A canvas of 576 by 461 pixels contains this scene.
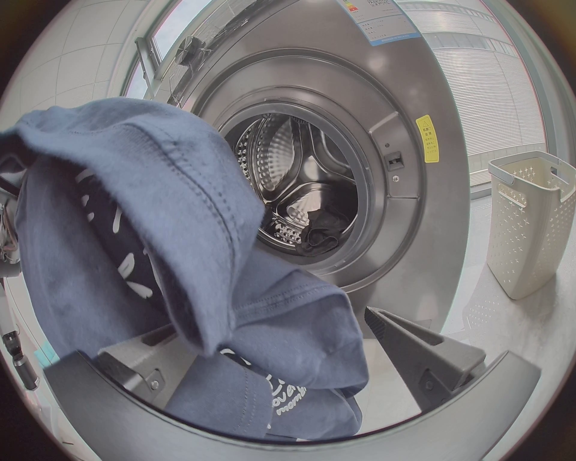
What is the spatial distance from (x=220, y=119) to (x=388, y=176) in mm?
273

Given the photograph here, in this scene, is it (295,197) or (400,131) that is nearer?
(400,131)

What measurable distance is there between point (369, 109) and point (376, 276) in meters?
0.254

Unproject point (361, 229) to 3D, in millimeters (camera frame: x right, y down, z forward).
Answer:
(109, -1, 221)

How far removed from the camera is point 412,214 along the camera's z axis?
17.5 cm

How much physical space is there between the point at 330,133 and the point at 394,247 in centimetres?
18.9

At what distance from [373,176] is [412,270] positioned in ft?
0.561

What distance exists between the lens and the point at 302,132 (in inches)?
16.92

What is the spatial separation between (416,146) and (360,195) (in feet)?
0.310

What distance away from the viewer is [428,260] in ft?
0.627

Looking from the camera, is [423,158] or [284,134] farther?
[284,134]

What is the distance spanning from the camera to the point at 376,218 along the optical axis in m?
0.204

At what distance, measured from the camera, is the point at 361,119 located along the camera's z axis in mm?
149

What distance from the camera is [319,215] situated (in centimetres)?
39.4

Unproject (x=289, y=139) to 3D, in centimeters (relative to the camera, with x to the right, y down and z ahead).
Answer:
(0.4, -29.2, 45.9)

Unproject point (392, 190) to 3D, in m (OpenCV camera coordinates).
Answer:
(0.134, -0.051, 0.175)

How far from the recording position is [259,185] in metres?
0.598

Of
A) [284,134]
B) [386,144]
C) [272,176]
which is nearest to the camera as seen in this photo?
[386,144]

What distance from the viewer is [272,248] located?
1.287 feet

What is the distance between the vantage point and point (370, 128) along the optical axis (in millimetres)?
150

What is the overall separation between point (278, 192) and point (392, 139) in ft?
1.537

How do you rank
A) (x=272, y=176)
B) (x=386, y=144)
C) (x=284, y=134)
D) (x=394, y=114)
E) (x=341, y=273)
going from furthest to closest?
(x=272, y=176) → (x=284, y=134) → (x=341, y=273) → (x=386, y=144) → (x=394, y=114)

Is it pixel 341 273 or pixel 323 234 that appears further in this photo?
pixel 323 234
